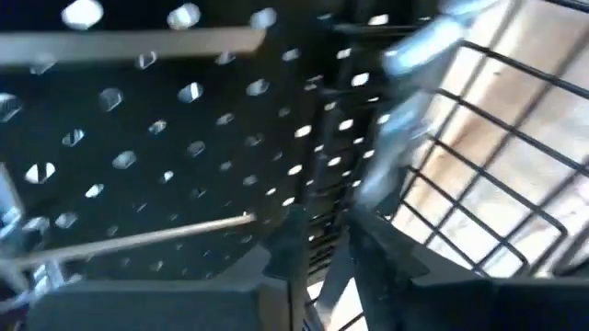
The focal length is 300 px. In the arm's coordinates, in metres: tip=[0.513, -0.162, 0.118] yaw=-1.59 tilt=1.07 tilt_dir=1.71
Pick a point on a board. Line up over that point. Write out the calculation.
Board: pixel (166, 138)
Going straight down, the gripper lands at: (517, 148)
Offset right in the image ≈ -0.039 m
Offset up in the image ≈ 0.026 m
Image right, in the arm's axes = (cos(yaw), sin(yaw)) = (cos(-1.59), sin(-1.59)) = (-0.019, -1.000)
Image up, in the arm's axes = (-sin(yaw), cos(yaw)) = (1.000, -0.019)
Move = offset right × image right + offset up × image up = -0.039 × (-0.019, -1.000) + 0.026 × (1.000, -0.019) = (0.027, 0.039) m
Target = tip + move = (0.513, -0.162) + (0.027, 0.039) = (0.540, -0.123) m
Length of the move = √(0.027² + 0.039²) = 0.047 m
Lined up to begin with (within 0.02 m)? 0.047 ≥ 0.02, so no
